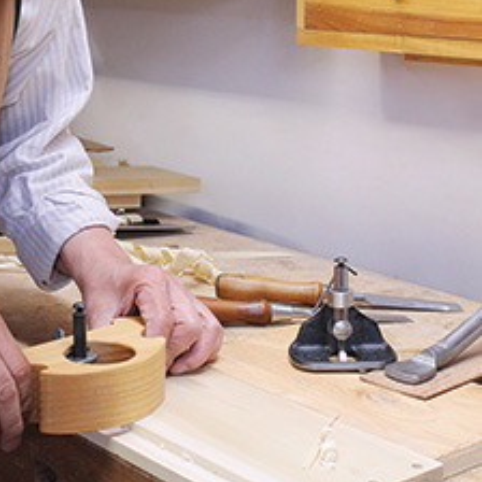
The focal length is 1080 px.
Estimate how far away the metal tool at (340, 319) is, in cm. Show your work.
Edges: (341, 257), (341, 372)
Physical span across the line of sight ≈ 14.6 cm
Span in pixels = 372 − 257 = 115 px
Distance = focal length × physical span / span in pixels = 1080 × 14.6 / 115 = 137.1 cm
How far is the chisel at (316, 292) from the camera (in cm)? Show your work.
Edges: (214, 285), (460, 307)
Physical span across the line of sight ≈ 35.9 cm
Span in pixels = √((460 − 214)² + (307 − 285)²) = 247 px
Distance = focal length × physical span / span in pixels = 1080 × 35.9 / 247 = 157.0 cm
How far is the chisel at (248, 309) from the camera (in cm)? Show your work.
Edges: (204, 304), (311, 311)
Physical span across the line of sight ≈ 14.8 cm
Span in pixels = √((311 − 204)² + (311 − 304)²) = 107 px
Distance = focal length × physical span / span in pixels = 1080 × 14.8 / 107 = 149.4 cm
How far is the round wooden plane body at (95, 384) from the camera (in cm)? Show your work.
Edges: (24, 353), (166, 353)
Physical span across the line of sight ≈ 14.4 cm
Span in pixels = 166 − 24 = 142 px
Distance = focal length × physical span / span in pixels = 1080 × 14.4 / 142 = 109.5 cm
